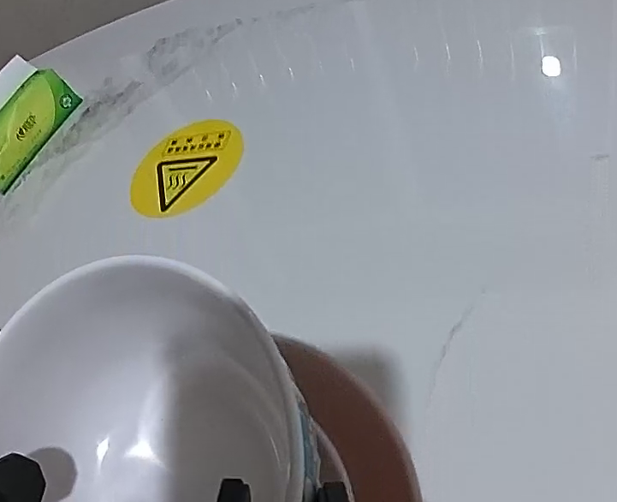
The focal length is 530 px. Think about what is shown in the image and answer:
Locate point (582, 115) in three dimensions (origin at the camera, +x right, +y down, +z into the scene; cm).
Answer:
(17.6, -9.5, 30.3)

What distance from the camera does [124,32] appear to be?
60.2cm

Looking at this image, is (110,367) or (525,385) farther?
(525,385)

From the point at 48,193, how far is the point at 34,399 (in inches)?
14.00

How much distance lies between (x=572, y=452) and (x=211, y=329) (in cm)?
16.7

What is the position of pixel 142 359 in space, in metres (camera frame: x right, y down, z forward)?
(-0.053, 0.034, 0.160)

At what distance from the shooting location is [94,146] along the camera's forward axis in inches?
18.24

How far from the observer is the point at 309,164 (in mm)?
348

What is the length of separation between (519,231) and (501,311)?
0.050 meters

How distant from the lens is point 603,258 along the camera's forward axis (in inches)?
9.68

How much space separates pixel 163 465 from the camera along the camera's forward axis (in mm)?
159

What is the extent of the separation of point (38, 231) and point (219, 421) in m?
0.346

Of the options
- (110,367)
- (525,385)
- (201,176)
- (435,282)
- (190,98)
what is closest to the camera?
(110,367)

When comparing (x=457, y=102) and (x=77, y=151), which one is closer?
(x=457, y=102)

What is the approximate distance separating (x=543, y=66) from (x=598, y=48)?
2.11 inches

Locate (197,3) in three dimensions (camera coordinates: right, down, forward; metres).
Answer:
(-0.125, -0.300, 0.571)

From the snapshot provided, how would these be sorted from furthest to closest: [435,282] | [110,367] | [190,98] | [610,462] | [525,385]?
[190,98] → [435,282] → [525,385] → [610,462] → [110,367]

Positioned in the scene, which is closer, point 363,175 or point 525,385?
point 525,385

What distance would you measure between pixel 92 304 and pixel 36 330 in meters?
0.020

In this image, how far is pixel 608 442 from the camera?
196 millimetres

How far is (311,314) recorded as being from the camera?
28.3 centimetres

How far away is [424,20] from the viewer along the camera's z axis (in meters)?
0.408

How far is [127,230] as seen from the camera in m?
0.375
